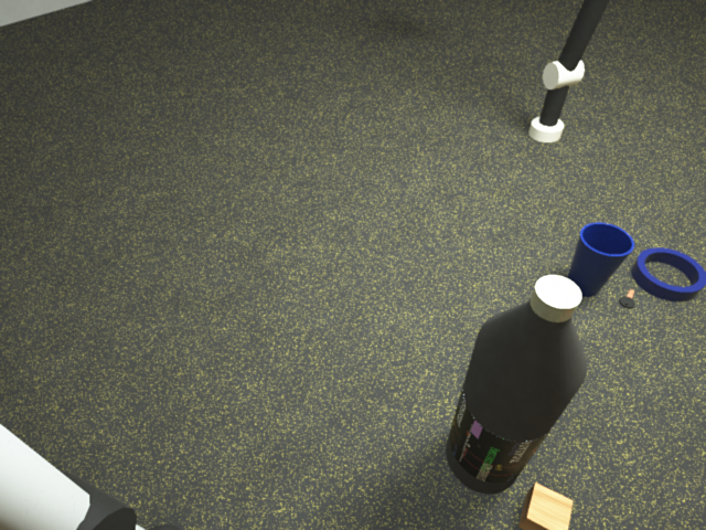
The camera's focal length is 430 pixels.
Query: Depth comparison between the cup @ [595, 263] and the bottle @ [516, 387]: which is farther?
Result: It would be the cup.
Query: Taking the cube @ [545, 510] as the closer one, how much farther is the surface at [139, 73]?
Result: I'd say 955 mm.
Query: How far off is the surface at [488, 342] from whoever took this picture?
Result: About 349 mm.
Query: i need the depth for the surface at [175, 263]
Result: Roughly 781 mm.
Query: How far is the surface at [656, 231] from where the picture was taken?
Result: I'd estimate 779 mm.
